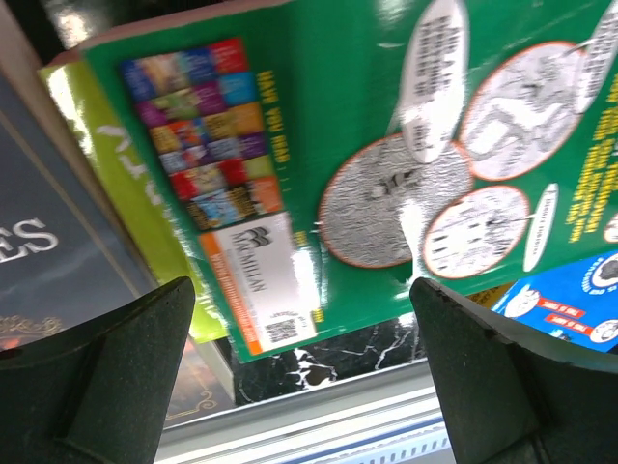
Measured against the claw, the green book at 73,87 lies left.
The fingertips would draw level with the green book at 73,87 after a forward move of 14 millimetres.
